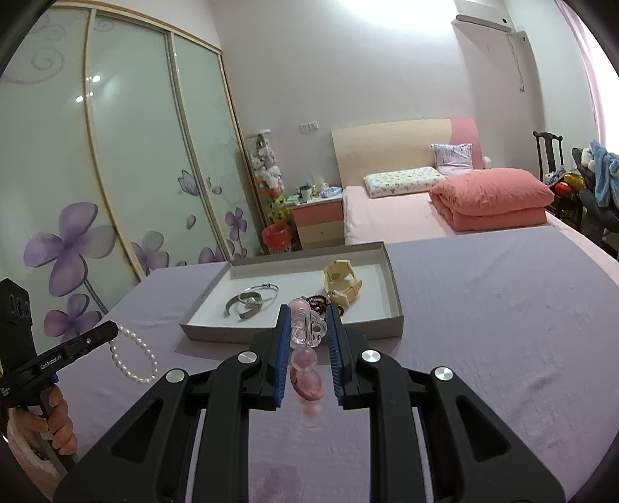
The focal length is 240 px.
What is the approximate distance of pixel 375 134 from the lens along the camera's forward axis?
1945mm

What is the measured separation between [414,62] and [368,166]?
48.58 inches

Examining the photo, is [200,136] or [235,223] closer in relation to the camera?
[200,136]

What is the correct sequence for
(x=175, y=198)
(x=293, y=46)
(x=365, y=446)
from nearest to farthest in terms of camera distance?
(x=365, y=446), (x=175, y=198), (x=293, y=46)

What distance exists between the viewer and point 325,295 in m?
0.379

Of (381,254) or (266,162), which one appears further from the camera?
(266,162)

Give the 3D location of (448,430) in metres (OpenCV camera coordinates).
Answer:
(0.037, 0.048, 0.042)

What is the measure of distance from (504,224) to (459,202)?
0.320m

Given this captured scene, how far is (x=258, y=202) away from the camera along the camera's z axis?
244.5 centimetres

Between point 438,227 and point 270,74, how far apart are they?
2053 mm

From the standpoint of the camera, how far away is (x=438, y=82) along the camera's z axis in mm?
1630

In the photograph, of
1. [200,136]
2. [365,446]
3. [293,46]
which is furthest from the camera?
[293,46]

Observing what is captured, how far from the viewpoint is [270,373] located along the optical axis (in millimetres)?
72

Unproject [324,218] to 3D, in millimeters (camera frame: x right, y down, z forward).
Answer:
(128, -286, 2070)

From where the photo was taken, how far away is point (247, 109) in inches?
80.14

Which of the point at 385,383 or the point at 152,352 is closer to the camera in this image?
the point at 385,383

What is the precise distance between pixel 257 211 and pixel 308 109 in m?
1.158

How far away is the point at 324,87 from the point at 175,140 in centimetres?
143.1

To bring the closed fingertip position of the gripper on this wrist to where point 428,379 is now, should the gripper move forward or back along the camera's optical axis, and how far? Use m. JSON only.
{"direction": "back", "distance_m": 0.064}

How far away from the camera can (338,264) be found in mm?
388

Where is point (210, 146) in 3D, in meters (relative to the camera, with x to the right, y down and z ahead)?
(-0.786, -0.832, 1.652)

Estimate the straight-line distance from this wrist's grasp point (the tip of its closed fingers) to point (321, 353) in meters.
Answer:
0.169

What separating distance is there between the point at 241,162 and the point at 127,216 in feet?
4.762

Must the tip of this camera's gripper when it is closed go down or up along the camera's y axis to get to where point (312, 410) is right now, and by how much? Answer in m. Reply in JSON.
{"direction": "down", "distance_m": 0.126}

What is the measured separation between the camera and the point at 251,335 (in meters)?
0.299

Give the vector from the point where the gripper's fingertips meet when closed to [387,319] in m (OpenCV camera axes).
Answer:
(0.088, 0.041, 0.125)

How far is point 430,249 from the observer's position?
0.424 meters
